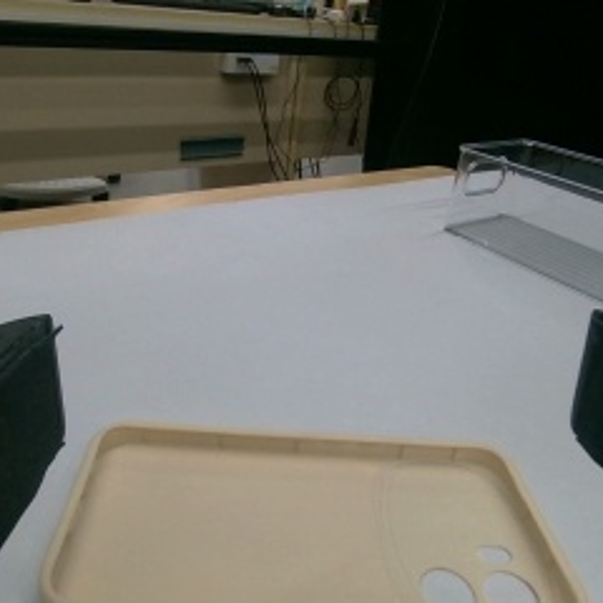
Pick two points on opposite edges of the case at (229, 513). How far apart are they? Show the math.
True size ≈ 17.4 cm
Edges: (64, 513), (536, 513)
Size in the image = 536 - 64 = 472 px
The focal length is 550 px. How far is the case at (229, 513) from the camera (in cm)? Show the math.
Depth = focal length × true size / size in the image = 550 × 17.4 / 472 = 20.3 cm
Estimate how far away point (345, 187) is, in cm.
57.9
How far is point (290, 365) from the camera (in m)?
0.286
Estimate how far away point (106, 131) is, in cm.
145.8
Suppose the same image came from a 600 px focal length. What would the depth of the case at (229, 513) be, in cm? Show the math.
Depth = focal length × true size / size in the image = 600 × 17.4 / 472 = 22.1 cm
